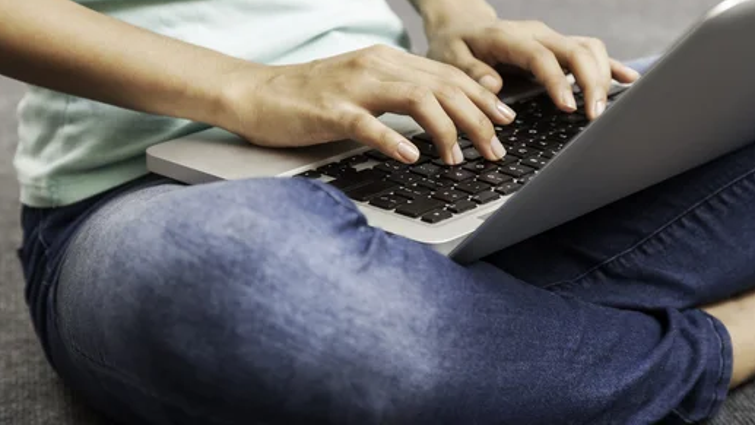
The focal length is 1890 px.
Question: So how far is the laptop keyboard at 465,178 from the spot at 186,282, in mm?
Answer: ~185 mm

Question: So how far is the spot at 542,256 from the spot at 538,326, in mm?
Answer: ~148 mm

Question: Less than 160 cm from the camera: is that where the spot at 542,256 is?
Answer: Yes

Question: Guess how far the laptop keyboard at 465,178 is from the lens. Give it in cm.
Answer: Roughly 108.4 cm from the viewpoint.

